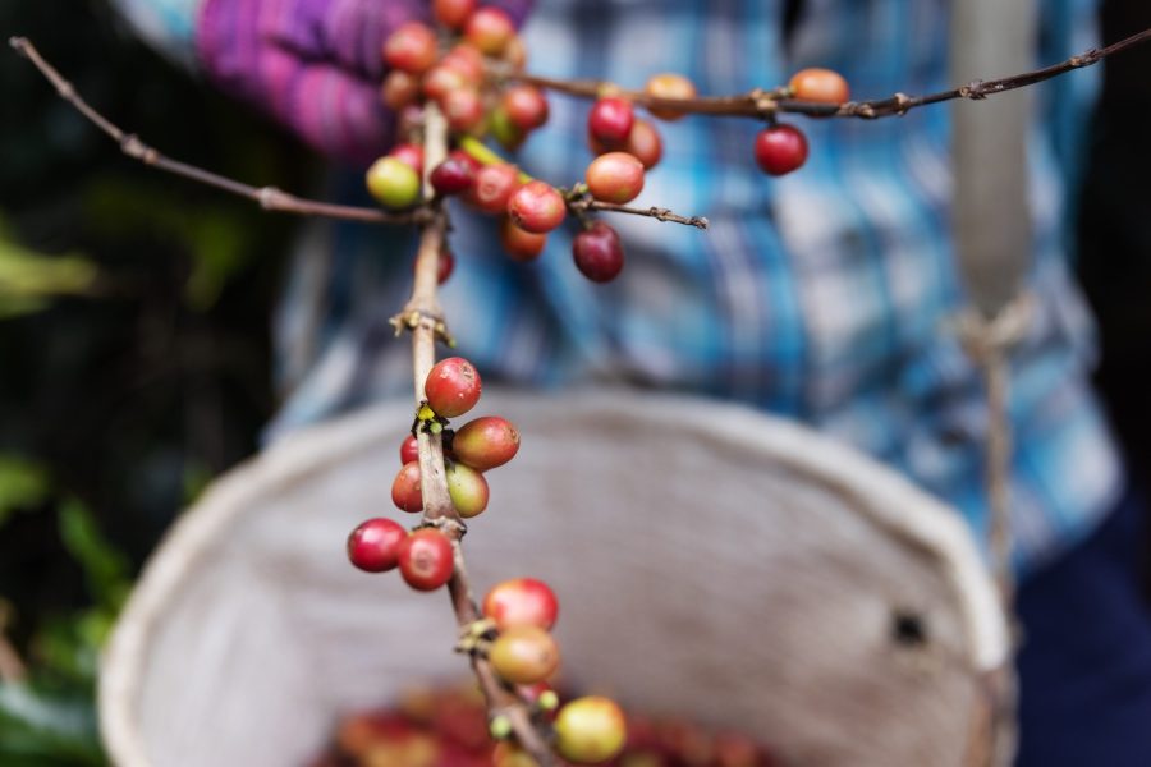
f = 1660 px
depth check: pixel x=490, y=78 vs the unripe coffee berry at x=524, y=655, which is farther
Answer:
pixel x=490, y=78
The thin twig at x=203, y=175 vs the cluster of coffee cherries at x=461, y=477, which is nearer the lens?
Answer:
cluster of coffee cherries
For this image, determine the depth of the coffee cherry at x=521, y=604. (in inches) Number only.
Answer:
13.7
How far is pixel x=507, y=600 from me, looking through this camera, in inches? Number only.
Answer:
13.6
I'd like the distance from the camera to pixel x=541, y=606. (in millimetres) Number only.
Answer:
348
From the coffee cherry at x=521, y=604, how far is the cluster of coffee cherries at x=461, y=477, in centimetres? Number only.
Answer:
2.9
